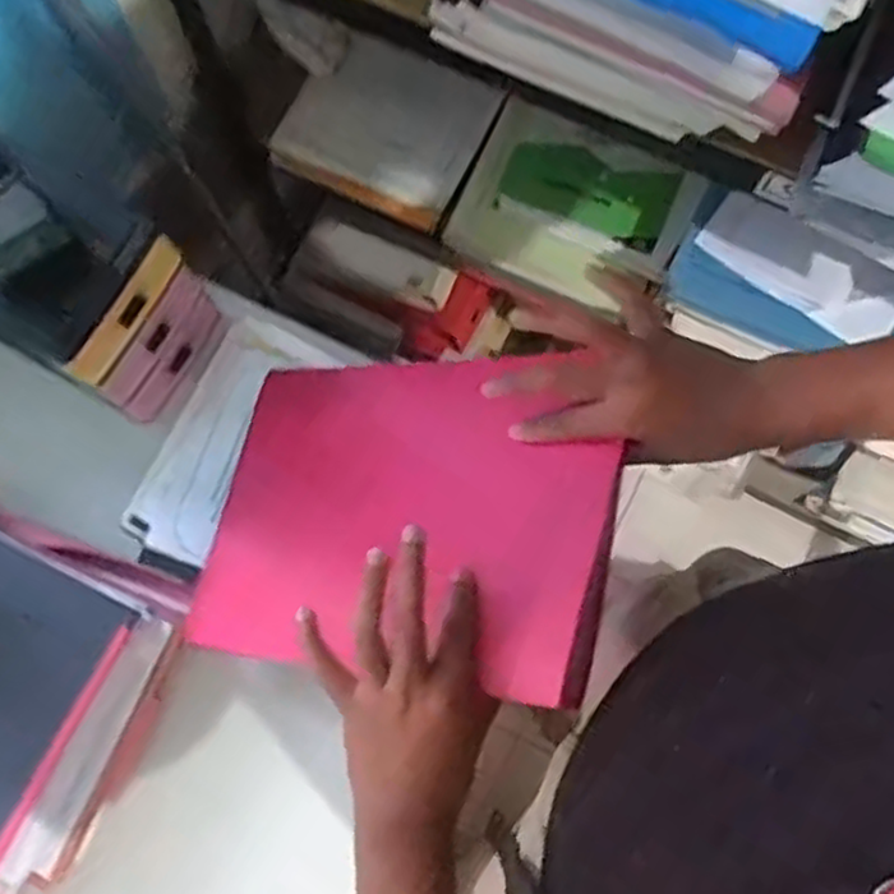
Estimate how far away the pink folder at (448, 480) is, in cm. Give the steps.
Edges: (215, 532), (612, 532)
True size: about 29.3 cm
Apparent size = 612 - 215 = 397 px
Focal length: about 900 px
Distance from the camera = focal length * true size / apparent size = 900 * 29.3 / 397 = 66.4 cm
